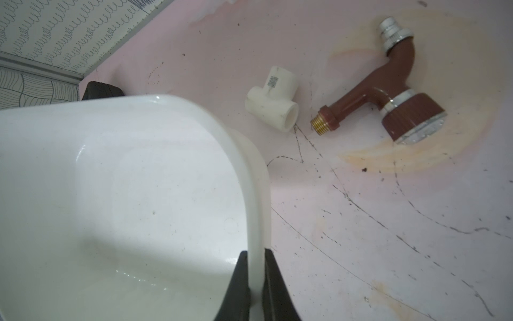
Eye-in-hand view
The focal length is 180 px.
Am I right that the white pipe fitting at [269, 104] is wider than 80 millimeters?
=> No.
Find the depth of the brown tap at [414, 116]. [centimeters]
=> 14.2
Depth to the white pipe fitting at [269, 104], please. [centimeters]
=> 20.4
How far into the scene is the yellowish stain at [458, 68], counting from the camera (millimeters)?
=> 156
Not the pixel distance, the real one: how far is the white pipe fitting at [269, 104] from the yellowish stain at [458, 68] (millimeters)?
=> 168
